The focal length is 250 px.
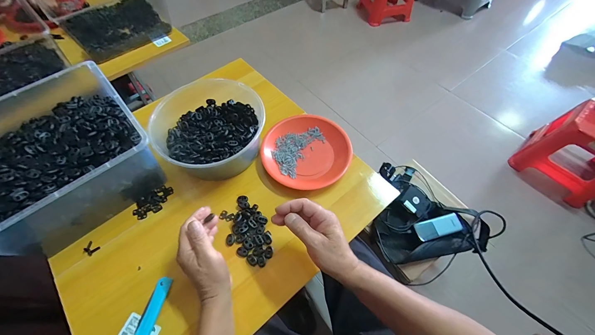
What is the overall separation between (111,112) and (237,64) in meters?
0.365

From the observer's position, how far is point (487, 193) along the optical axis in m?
1.328

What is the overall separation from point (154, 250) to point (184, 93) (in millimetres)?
338

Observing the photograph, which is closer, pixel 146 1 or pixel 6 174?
pixel 6 174

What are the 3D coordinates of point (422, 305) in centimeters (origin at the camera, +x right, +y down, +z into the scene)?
(16.7, 18.4, 33.5)

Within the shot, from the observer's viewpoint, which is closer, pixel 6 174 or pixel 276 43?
pixel 6 174

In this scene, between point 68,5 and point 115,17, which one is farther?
point 68,5

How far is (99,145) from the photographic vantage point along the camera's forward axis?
0.476 meters

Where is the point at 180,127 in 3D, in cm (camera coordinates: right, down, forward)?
(-26.3, -9.0, 56.2)

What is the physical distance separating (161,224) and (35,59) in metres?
0.670

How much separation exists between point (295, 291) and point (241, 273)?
0.102m

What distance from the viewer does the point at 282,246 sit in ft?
1.547

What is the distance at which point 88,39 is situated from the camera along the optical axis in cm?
81.2

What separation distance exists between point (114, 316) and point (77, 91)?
66.2 centimetres

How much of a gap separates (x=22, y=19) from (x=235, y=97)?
0.934 meters

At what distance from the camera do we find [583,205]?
1.161 metres

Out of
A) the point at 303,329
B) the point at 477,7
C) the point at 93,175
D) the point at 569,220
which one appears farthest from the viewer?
the point at 477,7

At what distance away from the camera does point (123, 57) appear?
2.573ft

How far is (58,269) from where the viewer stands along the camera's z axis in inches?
17.95

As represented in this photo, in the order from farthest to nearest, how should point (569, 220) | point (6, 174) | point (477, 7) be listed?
1. point (477, 7)
2. point (569, 220)
3. point (6, 174)

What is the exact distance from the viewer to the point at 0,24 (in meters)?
0.855

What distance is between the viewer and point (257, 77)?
0.709 m

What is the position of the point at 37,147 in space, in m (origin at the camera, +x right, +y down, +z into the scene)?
(-0.492, -0.037, 0.474)
